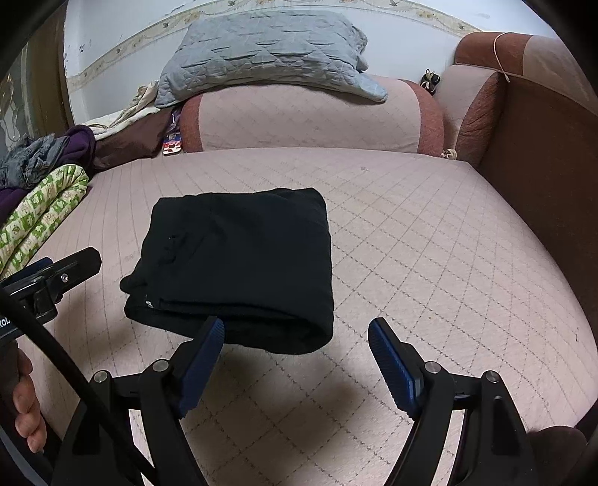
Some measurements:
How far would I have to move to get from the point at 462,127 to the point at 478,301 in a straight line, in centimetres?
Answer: 58.3 cm.
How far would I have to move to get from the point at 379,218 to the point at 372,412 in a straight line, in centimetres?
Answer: 24.6 cm.
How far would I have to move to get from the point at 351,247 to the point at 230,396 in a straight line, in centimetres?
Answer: 20.1 cm.
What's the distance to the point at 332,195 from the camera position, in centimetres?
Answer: 34.4 cm.
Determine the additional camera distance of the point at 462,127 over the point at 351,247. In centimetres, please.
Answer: 19.6 cm.
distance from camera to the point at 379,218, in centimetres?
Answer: 30.3 cm.
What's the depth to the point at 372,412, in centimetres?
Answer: 13.4 cm.
